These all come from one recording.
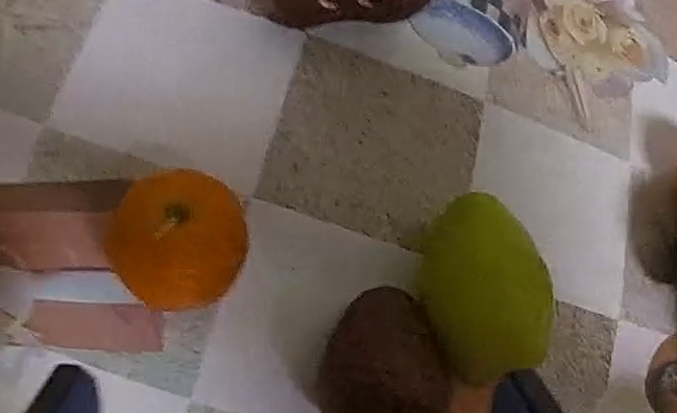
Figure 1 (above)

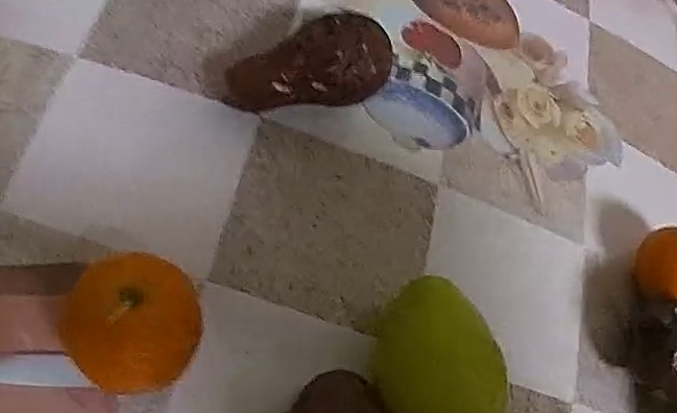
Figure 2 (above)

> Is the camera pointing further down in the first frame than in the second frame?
yes
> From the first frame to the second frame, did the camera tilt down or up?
up
